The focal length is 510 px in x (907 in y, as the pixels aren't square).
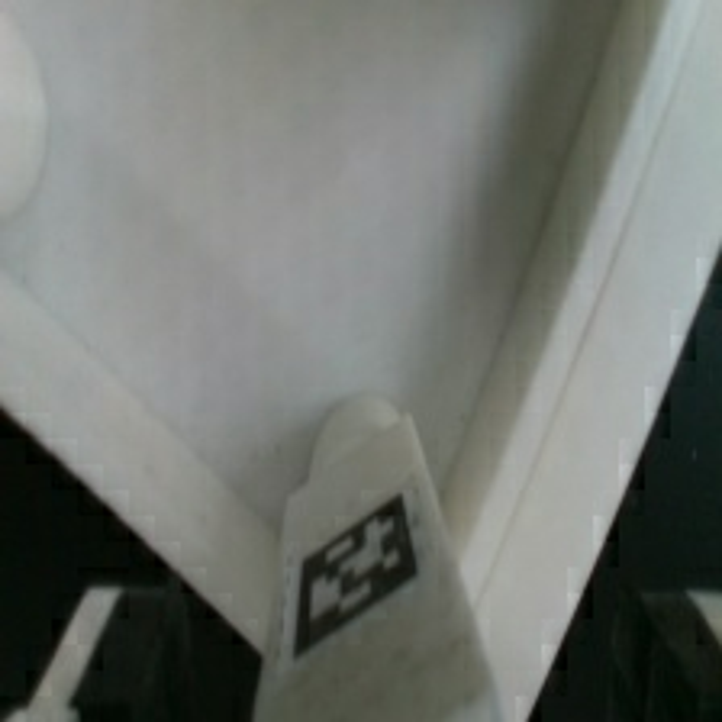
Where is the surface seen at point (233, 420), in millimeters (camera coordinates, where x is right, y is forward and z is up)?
(-37, 141, -10)

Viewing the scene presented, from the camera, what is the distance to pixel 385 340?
14.1 centimetres

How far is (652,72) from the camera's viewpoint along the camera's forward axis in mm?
112

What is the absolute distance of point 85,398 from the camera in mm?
122

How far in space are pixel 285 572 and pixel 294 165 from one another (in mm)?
64

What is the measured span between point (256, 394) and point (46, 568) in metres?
0.066

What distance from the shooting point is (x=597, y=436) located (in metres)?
0.119

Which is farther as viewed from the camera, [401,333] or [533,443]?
[401,333]

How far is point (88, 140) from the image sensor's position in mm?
131

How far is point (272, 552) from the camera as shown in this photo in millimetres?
136

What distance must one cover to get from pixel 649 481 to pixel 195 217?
0.445 feet

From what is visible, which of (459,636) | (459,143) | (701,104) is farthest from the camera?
(459,143)

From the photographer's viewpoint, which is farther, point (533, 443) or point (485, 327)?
point (485, 327)

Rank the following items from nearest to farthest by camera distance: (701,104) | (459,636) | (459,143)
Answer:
(459,636)
(701,104)
(459,143)

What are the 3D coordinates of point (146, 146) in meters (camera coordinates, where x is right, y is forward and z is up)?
(-0.057, 0.132, 0.030)

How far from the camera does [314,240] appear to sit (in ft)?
0.449

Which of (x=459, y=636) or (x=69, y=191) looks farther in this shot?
(x=69, y=191)

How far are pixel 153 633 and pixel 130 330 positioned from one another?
0.251ft

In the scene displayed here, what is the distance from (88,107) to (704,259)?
5.91 inches

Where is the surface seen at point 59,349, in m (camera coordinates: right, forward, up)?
(-0.076, 0.127, 0.001)

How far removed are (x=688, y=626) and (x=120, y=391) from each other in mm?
128

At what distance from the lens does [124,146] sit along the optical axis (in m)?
0.132

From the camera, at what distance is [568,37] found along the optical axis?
135 mm
